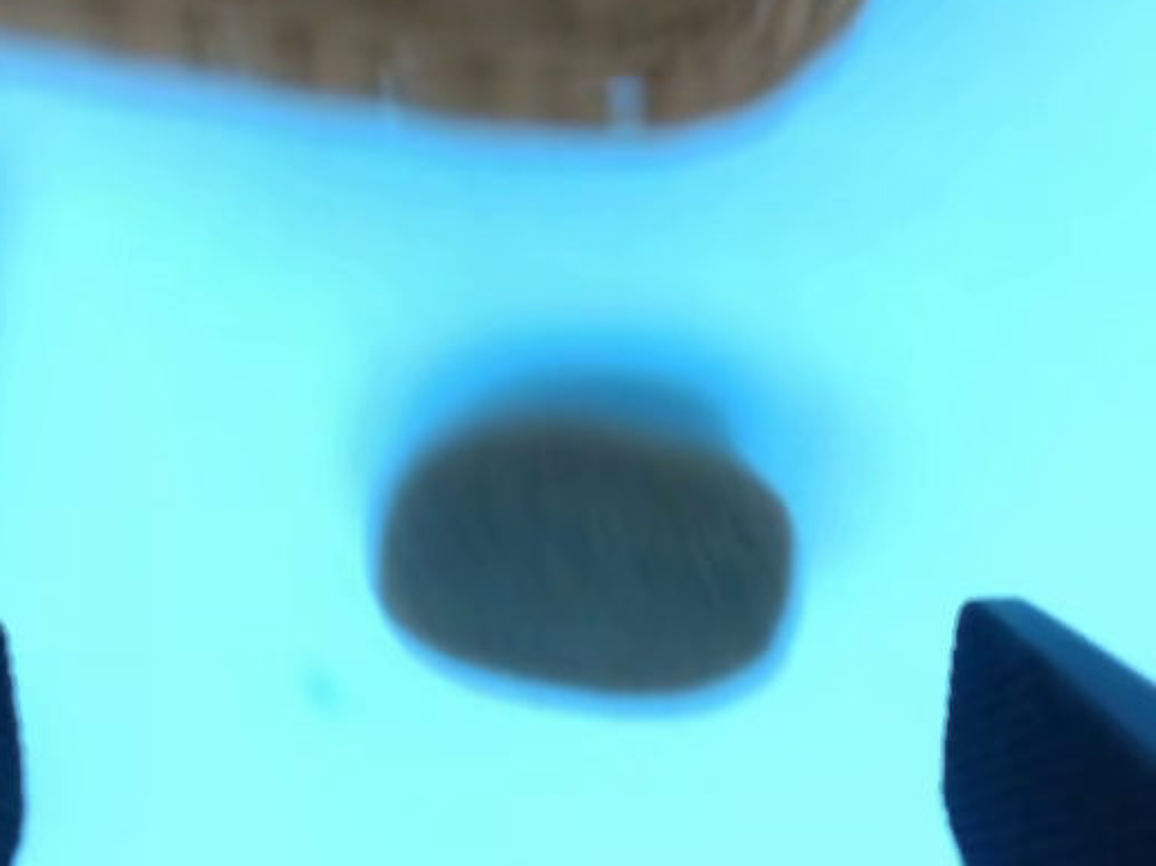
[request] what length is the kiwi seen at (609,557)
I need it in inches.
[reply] Approximately 3.0 inches.
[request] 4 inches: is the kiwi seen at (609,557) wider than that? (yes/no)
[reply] No
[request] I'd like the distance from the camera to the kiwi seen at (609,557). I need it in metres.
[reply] Looks like 0.249 metres.
